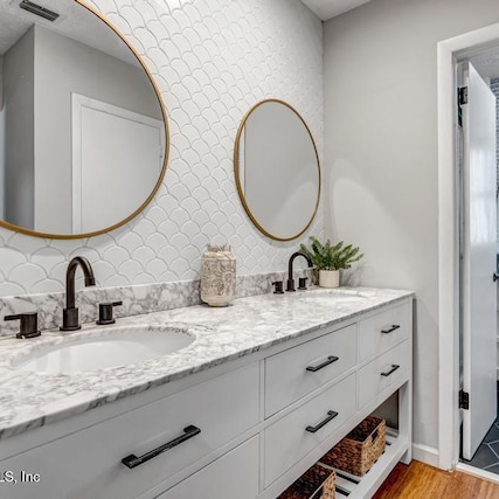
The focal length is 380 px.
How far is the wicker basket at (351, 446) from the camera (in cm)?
173.3
